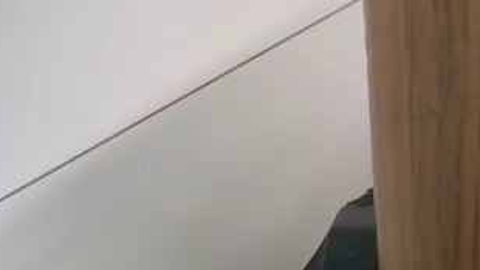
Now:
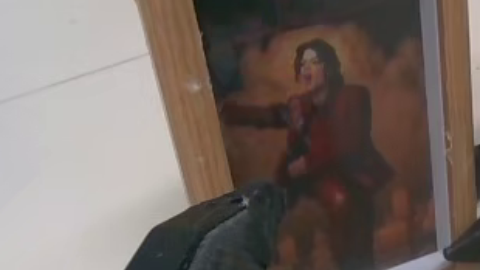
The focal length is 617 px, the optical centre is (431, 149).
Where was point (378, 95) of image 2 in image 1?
out of view
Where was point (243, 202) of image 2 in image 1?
on the gripper
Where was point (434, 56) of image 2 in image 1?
out of view
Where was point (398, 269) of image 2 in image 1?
out of view
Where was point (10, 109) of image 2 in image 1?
out of view
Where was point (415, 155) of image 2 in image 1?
out of view
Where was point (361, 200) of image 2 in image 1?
out of view
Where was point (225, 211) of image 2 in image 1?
on the gripper
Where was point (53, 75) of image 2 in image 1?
out of view
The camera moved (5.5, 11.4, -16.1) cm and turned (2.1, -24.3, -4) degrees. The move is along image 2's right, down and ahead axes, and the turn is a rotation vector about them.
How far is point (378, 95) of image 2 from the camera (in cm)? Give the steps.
Match in image 1: out of view, so can't triangulate
Estimated depth: about 23.1 cm
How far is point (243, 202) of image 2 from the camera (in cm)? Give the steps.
Match in image 1: it moves with the camera, so can't triangulate
Estimated depth: about 9.2 cm
